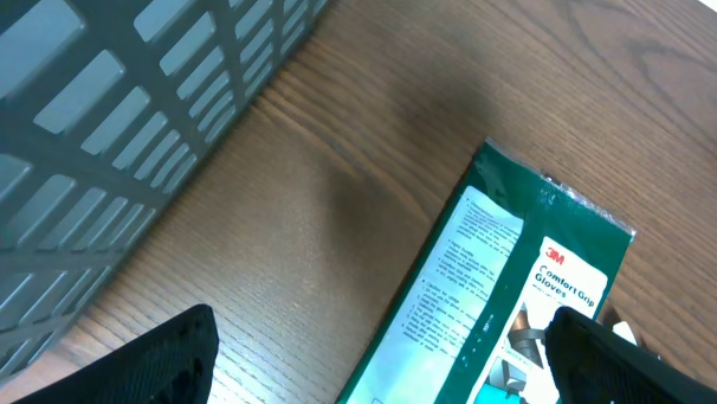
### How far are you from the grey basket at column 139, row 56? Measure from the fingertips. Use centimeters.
The Euclidean distance from the gripper fingertips to the grey basket is 10.7 cm.

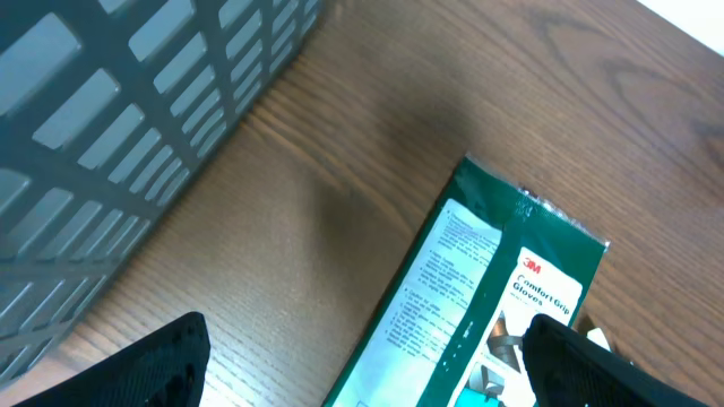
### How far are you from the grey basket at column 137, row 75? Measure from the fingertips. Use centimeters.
The Euclidean distance from the gripper fingertips to the grey basket is 10.8 cm.

